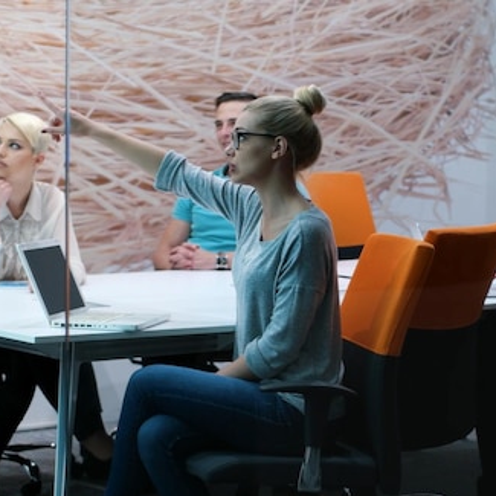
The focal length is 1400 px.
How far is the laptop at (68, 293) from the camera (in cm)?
349.6
